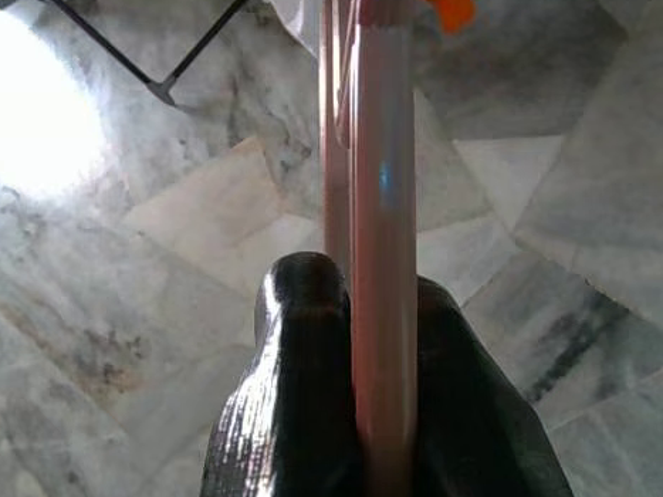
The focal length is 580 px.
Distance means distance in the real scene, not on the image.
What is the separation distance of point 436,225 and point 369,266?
33.38 inches

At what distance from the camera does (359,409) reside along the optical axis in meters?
0.060

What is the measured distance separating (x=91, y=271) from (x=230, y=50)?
1.821ft

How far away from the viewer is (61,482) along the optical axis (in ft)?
3.231

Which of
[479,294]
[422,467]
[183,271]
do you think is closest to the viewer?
[422,467]

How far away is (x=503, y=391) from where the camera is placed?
0.063 metres

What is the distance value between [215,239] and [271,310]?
999mm

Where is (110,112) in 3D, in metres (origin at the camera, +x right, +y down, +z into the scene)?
(-0.518, -0.317, 1.328)

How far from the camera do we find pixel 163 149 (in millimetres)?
1205

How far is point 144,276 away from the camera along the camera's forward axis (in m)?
1.089

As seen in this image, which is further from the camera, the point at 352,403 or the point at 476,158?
the point at 476,158

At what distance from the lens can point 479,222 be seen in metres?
0.869

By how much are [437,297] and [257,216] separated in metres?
0.967

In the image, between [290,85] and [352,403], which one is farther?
[290,85]

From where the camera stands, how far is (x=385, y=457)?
58 millimetres

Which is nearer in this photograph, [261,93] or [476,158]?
[476,158]

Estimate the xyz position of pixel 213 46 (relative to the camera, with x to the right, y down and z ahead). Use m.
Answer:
(-0.261, -0.449, 1.266)

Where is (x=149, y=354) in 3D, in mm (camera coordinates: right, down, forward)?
(-323, 188, 1011)

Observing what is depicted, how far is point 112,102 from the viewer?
4.396 ft

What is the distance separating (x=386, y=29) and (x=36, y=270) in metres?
1.335

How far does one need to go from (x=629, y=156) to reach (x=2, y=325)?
4.034 ft

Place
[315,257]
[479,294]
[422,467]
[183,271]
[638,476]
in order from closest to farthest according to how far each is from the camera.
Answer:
[422,467]
[315,257]
[638,476]
[479,294]
[183,271]

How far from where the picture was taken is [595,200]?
32.33 inches
